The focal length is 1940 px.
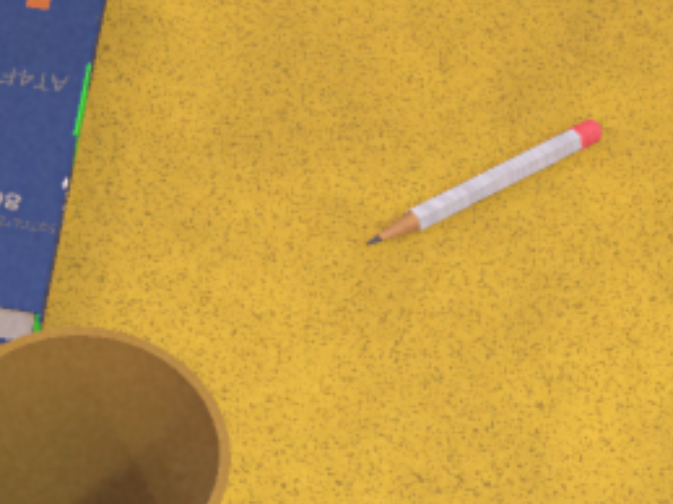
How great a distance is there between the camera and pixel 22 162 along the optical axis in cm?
66.9

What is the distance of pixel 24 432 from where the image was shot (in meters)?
0.55

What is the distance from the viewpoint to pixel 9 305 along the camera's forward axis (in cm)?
63.1

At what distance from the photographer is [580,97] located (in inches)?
30.04
